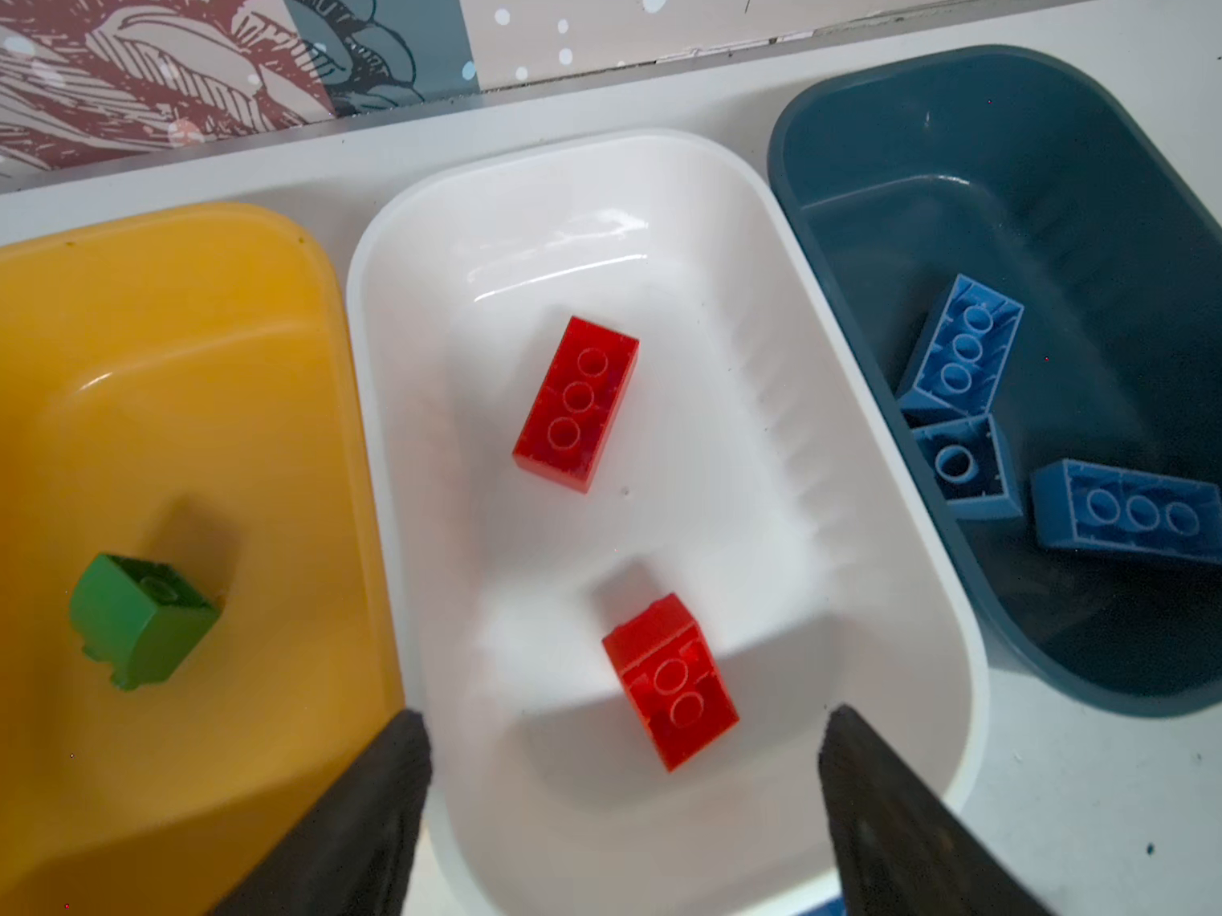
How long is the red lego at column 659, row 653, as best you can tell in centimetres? 5.0 centimetres.
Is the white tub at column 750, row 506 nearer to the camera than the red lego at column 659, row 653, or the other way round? The red lego.
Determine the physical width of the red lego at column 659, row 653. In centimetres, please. 3.1 centimetres.
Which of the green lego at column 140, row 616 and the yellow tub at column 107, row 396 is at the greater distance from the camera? The yellow tub.
